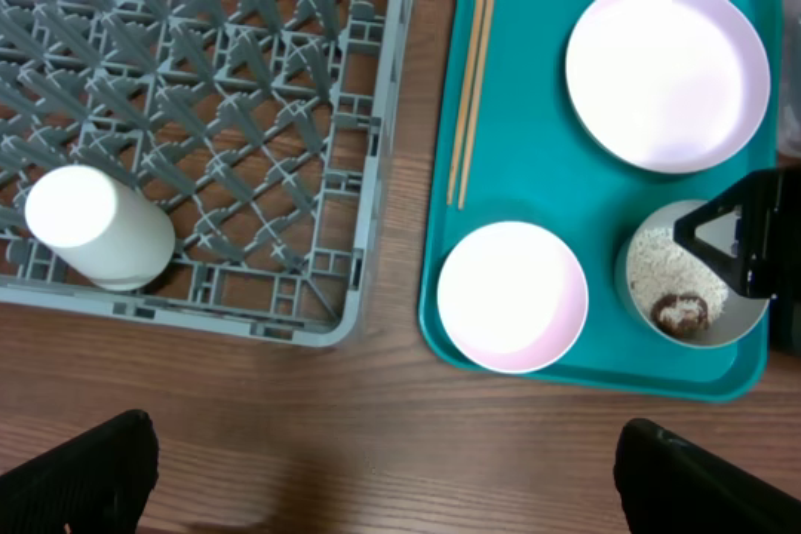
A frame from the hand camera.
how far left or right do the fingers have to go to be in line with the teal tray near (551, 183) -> 14.8 centimetres right.
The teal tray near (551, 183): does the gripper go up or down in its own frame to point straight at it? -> Down.
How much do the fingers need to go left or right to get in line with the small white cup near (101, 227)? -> 18.0 centimetres left.
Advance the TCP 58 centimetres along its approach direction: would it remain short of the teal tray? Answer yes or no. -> No.
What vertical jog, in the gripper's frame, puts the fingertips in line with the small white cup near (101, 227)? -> 3.8 centimetres down.
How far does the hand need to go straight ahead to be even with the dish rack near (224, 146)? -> 36.8 centimetres.
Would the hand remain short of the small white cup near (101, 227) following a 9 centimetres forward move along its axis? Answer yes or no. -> Yes.
